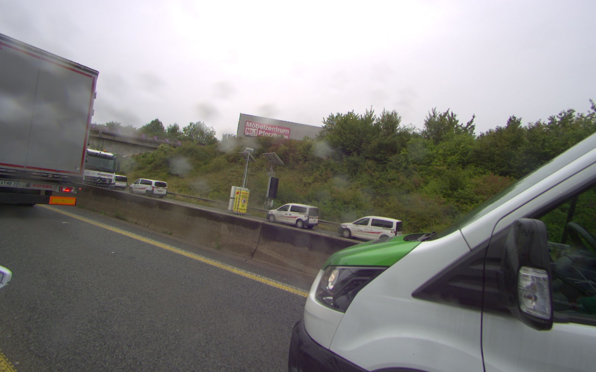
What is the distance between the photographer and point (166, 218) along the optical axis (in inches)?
345

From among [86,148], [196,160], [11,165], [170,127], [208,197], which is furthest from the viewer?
[170,127]

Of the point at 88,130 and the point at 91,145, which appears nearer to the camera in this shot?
the point at 88,130

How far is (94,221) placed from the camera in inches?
341

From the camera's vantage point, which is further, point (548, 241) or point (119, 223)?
point (119, 223)

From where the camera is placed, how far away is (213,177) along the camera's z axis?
45.4m

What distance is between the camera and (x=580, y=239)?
3.56ft

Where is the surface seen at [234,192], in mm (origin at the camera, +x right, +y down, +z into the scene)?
(-6160, -177, 29000)

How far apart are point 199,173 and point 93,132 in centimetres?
3766

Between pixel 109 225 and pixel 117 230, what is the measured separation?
0.82 meters

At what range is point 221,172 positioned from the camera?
46185mm

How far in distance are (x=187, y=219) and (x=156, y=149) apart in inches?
2256

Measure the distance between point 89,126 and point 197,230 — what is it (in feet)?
13.1

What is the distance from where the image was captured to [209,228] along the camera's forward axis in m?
7.78

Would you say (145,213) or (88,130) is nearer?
(88,130)

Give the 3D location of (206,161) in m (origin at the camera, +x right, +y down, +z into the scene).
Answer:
(-15.16, -5.21, 50.28)

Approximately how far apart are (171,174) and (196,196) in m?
12.0

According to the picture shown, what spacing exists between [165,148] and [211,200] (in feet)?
91.5

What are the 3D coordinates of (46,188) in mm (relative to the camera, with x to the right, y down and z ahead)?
(-6307, -140, 7632)

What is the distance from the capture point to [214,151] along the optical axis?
53344mm

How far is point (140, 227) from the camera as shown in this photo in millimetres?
8632

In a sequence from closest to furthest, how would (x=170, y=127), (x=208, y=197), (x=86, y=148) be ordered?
(x=86, y=148), (x=208, y=197), (x=170, y=127)

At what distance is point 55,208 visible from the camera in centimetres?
992
